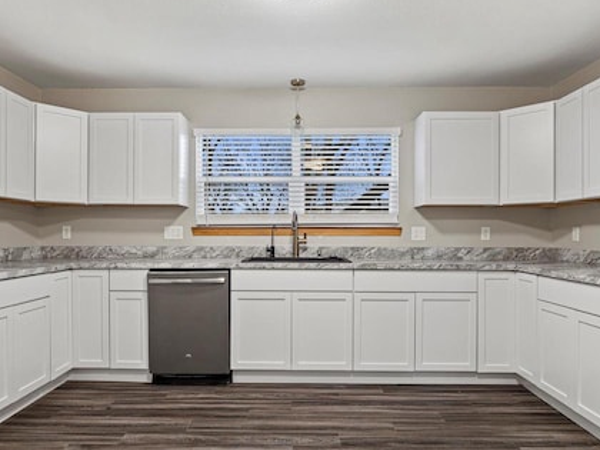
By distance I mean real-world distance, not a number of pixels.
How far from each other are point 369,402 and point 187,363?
1374 mm

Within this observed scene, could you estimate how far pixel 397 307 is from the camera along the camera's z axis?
3.58 m

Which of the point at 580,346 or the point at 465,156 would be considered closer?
the point at 580,346

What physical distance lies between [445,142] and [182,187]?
7.33 ft

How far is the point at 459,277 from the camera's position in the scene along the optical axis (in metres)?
3.59

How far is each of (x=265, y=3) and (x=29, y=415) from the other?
9.52 ft

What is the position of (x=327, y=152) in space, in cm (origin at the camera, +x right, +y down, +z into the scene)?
(25, -66, 428)

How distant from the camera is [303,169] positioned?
4273 mm

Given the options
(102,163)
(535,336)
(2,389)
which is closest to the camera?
(2,389)

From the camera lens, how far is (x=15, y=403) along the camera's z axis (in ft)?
9.57

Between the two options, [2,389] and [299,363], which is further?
[299,363]

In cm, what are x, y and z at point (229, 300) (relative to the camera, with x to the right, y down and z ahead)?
(-54, 58, 358)

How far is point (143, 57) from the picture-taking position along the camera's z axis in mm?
3487

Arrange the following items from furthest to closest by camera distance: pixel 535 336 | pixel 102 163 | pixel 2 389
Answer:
pixel 102 163 → pixel 535 336 → pixel 2 389

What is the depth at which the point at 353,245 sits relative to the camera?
423 cm

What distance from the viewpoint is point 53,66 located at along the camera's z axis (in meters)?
3.67

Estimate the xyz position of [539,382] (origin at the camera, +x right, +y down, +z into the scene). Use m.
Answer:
(1.62, 1.06, 3.23)

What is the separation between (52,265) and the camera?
11.0 ft

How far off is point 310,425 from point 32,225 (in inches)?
119

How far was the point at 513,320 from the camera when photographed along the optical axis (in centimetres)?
355

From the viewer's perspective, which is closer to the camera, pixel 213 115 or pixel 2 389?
pixel 2 389

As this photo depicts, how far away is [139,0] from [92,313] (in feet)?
7.42

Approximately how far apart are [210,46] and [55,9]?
3.23 ft
